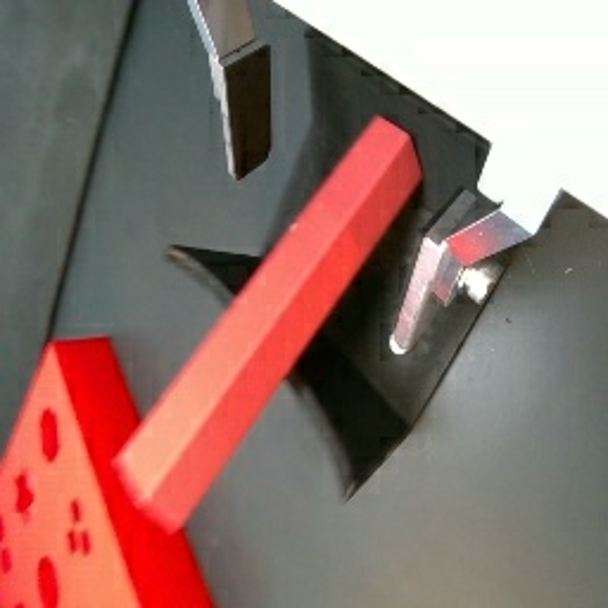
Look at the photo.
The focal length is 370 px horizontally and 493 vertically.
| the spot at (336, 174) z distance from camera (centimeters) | 16.0 |
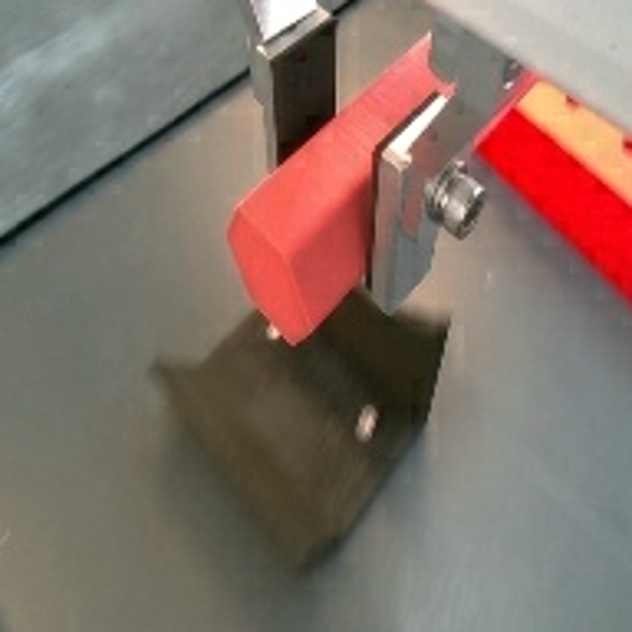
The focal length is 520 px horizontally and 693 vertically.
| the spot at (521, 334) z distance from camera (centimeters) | 33.5 |
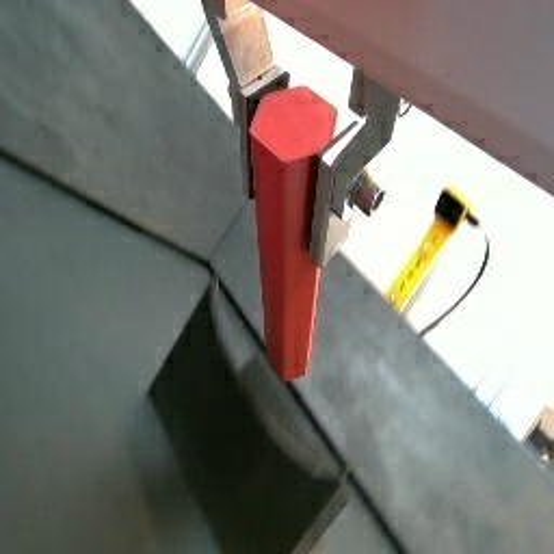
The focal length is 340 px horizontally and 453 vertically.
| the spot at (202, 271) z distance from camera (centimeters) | 50.2 |
